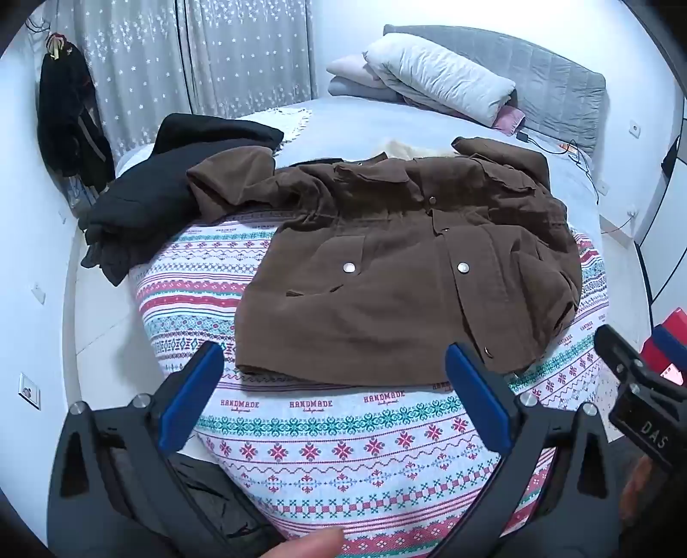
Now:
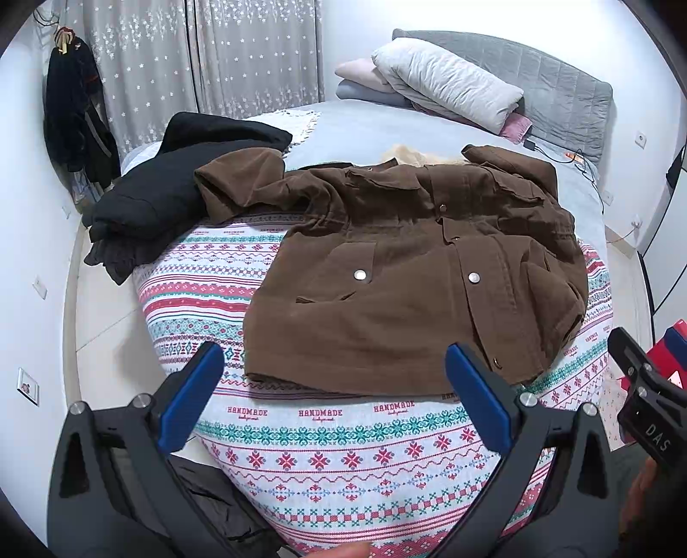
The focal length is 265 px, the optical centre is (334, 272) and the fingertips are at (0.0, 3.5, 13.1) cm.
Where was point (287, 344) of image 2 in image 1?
[277, 336]
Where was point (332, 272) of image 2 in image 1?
[322, 266]
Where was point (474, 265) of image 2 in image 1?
[464, 255]
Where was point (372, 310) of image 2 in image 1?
[361, 302]
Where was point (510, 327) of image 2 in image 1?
[501, 316]
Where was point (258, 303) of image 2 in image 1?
[249, 298]
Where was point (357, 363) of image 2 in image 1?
[346, 354]
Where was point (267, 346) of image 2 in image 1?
[258, 339]
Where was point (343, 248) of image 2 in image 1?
[333, 242]
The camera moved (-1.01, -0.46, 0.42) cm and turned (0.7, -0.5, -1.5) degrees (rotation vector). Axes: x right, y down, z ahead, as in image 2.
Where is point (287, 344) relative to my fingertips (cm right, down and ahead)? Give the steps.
Match in image 1: (277, 336)
Lens distortion: small
Corrected for the turn = (277, 336) rotated by (-0.7, 0.5, 1.5) degrees = (278, 338)
Disparity in x = 278 - 287 = -9 px, too small to triangulate
Depth by eye ≈ 24.8 cm
Right of the camera ≈ -4.6 cm
Down from the camera ≈ 7.0 cm
Offset = (right, down, depth) - fingertips = (-4.6, 7.0, 24.8) - (0.0, 3.5, 13.1) = (-4.6, 3.5, 11.7) cm
Between the fingers? no
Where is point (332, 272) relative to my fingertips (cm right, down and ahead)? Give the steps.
Match in image 1: (322, 266)
Lens distortion: small
Corrected for the turn = (322, 266) rotated by (-0.7, 0.5, 1.5) degrees = (324, 269)
Disparity in x = 324 - 332 = -8 px, too small to triangulate
Depth by eye ≈ 32.7 cm
Right of the camera = (x - centre x) × depth / focal length = (332 - 334) × 32.7 / 265 = -0.2 cm
Down from the camera = (y - centre y) × depth / focal length = (272 - 272) × 32.7 / 265 = 0.0 cm
Offset = (right, down, depth) - fingertips = (-0.2, 0.0, 32.7) - (0.0, 3.5, 13.1) = (-0.2, -3.5, 19.6) cm
Between the fingers? no
